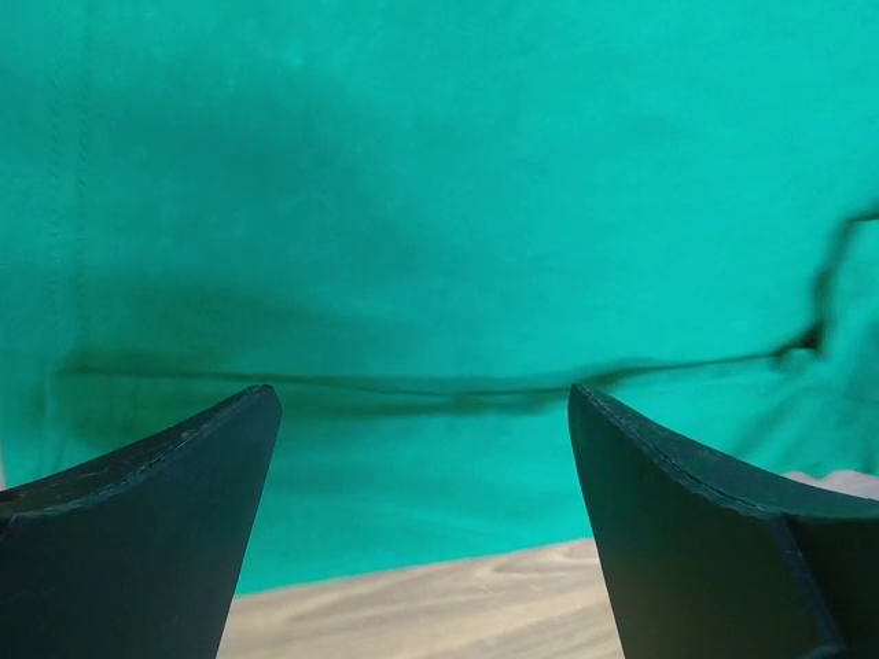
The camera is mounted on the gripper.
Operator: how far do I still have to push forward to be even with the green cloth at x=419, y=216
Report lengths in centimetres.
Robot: Roughly 6.4 cm.
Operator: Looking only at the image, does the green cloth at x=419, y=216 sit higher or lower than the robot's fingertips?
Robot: Higher.
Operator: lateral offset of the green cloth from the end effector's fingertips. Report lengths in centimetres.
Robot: Left 0.2 cm.
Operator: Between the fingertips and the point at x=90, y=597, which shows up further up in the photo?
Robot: The fingertips.
